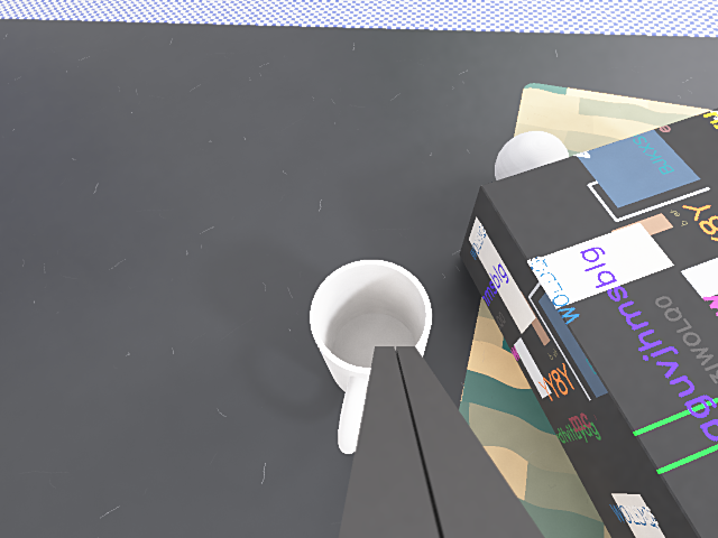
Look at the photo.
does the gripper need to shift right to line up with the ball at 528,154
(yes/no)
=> Yes.
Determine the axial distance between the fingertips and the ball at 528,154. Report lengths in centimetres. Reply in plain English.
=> Ignoring sideways offset, the ball at 528,154 is ahead of the fingertips along the approach axis by 19.9 cm.
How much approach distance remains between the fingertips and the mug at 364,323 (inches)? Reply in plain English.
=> The forward offset of the mug at 364,323 from the gripper's fingertips along the gripper's axis is 6.5 in.
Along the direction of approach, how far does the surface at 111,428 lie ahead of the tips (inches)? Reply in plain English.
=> Only counting the approach direction, the surface at 111,428 is forward of the fingertip plane by 5.1 in.
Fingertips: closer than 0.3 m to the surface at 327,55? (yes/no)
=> No.
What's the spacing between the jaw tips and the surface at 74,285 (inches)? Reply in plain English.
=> Right now, the surface at 74,285 is 12.6 in from the gripper tips.
